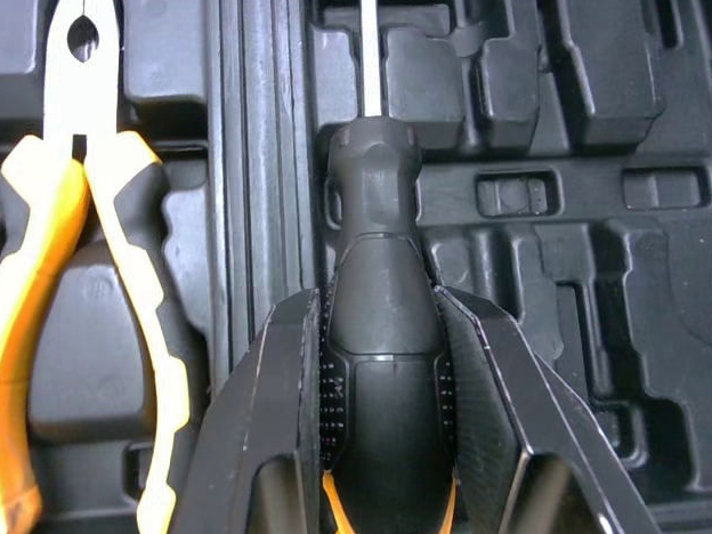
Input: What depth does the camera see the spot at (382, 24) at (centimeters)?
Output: The camera sees the spot at (382, 24) at a depth of 13.2 cm.
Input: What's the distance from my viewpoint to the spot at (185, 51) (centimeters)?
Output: From the viewpoint of this photo, the spot at (185, 51) is 11.6 cm away.
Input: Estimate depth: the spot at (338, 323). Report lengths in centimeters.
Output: The spot at (338, 323) is at a depth of 8.2 cm.
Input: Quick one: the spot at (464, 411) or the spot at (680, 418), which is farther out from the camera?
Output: Between the spot at (680, 418) and the spot at (464, 411), the one lying at greater depth is the spot at (680, 418).
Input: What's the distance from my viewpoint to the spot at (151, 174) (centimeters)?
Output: The z-distance from the camera to the spot at (151, 174) is 11.5 cm.
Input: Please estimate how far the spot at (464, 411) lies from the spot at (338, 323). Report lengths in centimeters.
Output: The distance separating the spot at (464, 411) and the spot at (338, 323) is roughly 2.7 cm.
